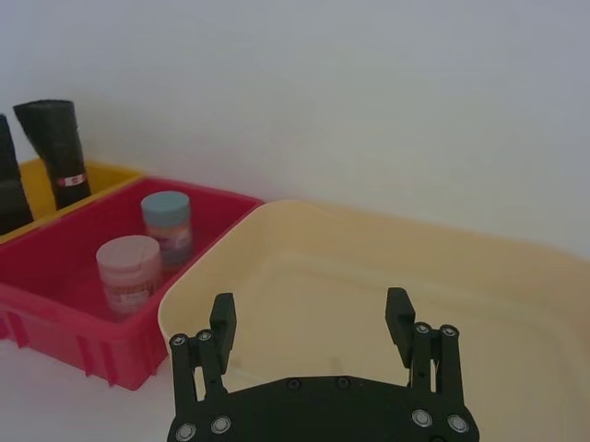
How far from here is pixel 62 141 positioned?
1.359 ft

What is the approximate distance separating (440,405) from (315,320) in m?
0.259

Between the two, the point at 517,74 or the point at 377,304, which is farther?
the point at 377,304

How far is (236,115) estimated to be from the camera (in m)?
0.420

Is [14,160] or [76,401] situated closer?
[76,401]

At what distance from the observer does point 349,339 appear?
0.339m

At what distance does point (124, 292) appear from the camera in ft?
0.963

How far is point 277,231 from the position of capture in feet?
1.404

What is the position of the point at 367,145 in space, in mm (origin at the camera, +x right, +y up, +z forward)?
(75, 79, 383)

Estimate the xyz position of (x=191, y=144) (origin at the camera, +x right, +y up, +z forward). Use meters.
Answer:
(-0.133, 0.097, 0.457)

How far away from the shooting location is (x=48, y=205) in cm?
49.7

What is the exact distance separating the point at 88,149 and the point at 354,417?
1.809ft

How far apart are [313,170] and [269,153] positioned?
2.24 inches

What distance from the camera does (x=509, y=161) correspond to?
342 millimetres

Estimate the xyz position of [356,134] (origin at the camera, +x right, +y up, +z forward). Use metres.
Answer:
(0.063, 0.091, 0.382)

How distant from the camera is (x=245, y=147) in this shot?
1.424 ft

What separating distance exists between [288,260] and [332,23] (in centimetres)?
25.8

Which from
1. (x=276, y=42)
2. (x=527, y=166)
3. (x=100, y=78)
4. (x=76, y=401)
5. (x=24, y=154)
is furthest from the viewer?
(x=24, y=154)

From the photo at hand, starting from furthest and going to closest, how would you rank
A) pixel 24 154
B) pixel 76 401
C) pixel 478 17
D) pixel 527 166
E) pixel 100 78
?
pixel 24 154, pixel 100 78, pixel 527 166, pixel 478 17, pixel 76 401

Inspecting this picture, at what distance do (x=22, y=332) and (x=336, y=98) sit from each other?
1.148 ft

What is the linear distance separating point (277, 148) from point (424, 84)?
0.560 ft

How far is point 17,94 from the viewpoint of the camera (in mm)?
523
